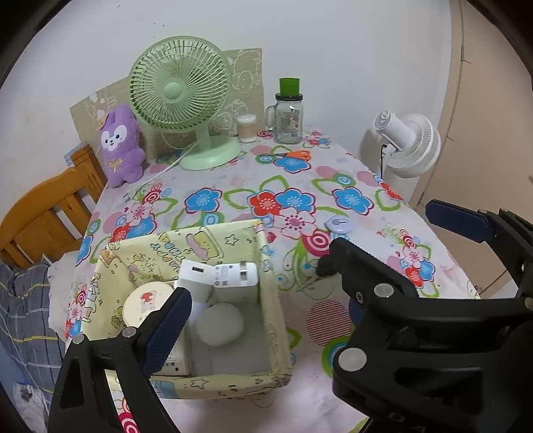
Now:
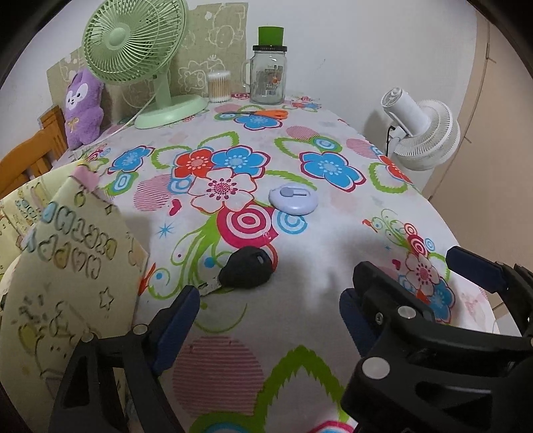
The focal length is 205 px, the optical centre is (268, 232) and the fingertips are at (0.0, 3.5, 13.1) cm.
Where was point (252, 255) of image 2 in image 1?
[329, 258]
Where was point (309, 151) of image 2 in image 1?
[336, 188]
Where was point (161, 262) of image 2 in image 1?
[278, 271]
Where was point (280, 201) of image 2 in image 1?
[333, 227]
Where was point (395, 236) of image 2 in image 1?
[395, 238]
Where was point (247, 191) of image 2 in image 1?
[310, 222]
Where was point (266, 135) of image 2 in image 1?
[305, 177]
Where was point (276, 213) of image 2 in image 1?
[332, 234]
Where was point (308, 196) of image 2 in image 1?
[346, 222]
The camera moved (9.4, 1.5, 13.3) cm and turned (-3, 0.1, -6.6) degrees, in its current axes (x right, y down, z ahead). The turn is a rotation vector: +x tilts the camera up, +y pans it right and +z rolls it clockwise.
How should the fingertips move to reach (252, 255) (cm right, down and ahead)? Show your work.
Same point in image 1: (329, 258)
Lens distortion: small
Without the rotation = (329, 258) rotated by (3, -0.1, 6.6) degrees = (325, 254)
Shift in x = 325 - 252 = 73 px
Pixels from centre = 325 - 268 = 57 px
Depth = (focal length × move right - pixels from centre × move ahead) / shift = (205 × 9.4 - 57 × 13.3) / 73 = (1927 - 758.1) / 73 = 1168.9 / 73 = 16.0 cm
Right of the camera = (x - centre x) × depth / focal length = (252 - 268) × 16.0 / 205 = -1.2 cm
Down from the camera = (y - centre y) × depth / focal length = (255 - 232) × 16.0 / 205 = 1.8 cm
From the fingertips = (right, down, depth) - fingertips = (-1.2, 1.8, 16.0) - (0.0, 3.5, 13.1) = (-1.2, -1.7, 2.9) cm
Between the fingers? no
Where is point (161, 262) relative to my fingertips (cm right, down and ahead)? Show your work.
Same point in image 1: (278, 271)
Lens distortion: too large to triangulate
Depth by eye ≈ 14.8 cm
Right of the camera ≈ -8.6 cm
Down from the camera ≈ 2.4 cm
From the fingertips = (right, down, depth) - fingertips = (-8.6, 2.4, 14.8) - (0.0, 3.5, 13.1) = (-8.6, -1.1, 1.7) cm
Between the fingers? no
